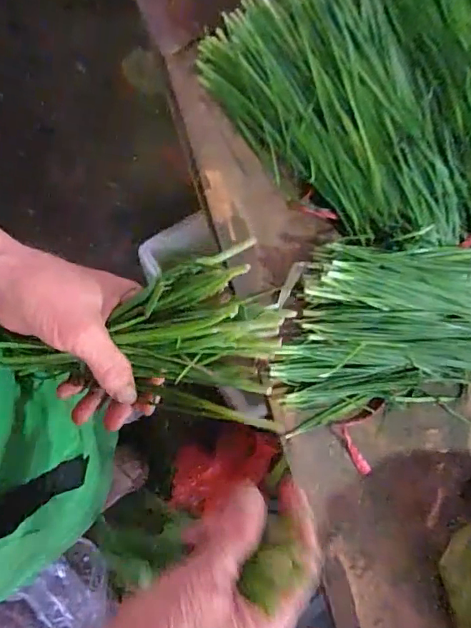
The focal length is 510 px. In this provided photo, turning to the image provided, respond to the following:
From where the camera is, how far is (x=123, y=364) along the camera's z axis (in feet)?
1.031

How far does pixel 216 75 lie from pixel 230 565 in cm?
45.0

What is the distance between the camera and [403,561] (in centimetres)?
47.8

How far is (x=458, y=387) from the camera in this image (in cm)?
50.7

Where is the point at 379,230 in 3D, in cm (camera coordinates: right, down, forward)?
(13.5, -7.6, 50.7)

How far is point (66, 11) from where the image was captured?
575 mm

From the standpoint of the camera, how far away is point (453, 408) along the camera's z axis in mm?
507

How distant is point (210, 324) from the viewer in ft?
0.947

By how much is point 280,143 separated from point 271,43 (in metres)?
0.092

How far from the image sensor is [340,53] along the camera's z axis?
51.3cm

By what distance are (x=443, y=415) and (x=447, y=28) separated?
369 millimetres

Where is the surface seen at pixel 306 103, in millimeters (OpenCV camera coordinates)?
(64, -197, 507)

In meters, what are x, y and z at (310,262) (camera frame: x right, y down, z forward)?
(0.069, -0.045, 0.496)

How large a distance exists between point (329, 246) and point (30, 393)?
308mm

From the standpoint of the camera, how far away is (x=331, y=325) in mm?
478

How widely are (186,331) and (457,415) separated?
336 millimetres

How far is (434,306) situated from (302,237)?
0.140 metres

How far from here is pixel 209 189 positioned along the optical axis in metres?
0.511
